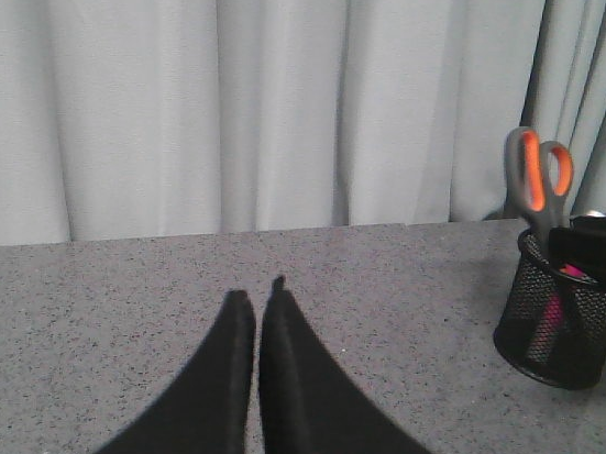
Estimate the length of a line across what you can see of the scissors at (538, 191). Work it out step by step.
Actual size: about 7.9 cm
Opposite edges: (538, 141), (538, 245)
Apparent size = 245 - 141 = 104 px
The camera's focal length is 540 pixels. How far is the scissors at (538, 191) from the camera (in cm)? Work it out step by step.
Distance from the camera = focal length * actual size / apparent size = 540 * 7.9 / 104 = 41.0 cm
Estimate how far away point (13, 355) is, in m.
0.410
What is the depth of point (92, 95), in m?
0.535
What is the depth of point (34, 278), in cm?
49.8
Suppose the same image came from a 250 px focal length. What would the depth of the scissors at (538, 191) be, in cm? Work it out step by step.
Distance from the camera = focal length * actual size / apparent size = 250 * 7.9 / 104 = 19.0 cm
